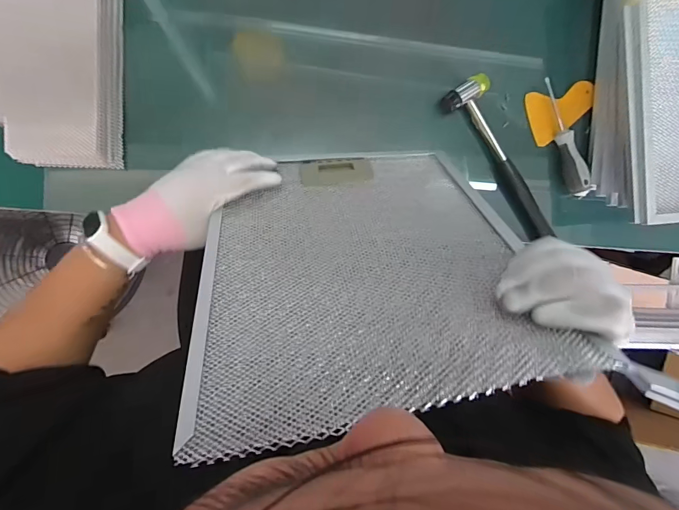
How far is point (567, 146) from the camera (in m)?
0.501
